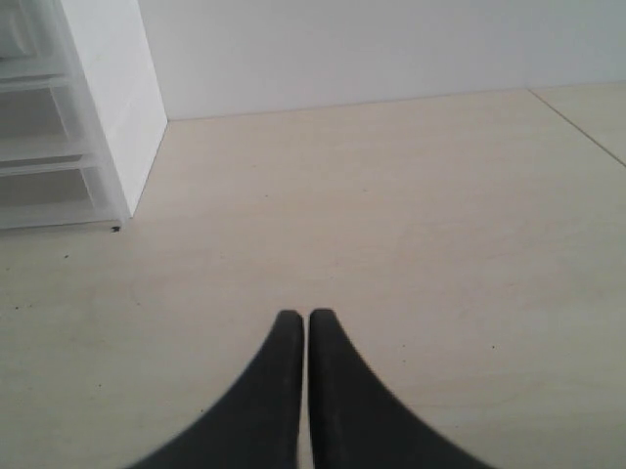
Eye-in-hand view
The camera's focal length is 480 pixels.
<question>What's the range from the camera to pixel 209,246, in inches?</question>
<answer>17.0</answer>
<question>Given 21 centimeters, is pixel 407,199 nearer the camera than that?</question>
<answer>no</answer>
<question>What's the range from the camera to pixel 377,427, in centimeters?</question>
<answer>6.9</answer>
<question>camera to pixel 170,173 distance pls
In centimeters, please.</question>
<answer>54.6</answer>
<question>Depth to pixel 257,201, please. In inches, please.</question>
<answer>19.2</answer>
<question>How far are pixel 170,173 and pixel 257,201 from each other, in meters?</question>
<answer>0.124</answer>
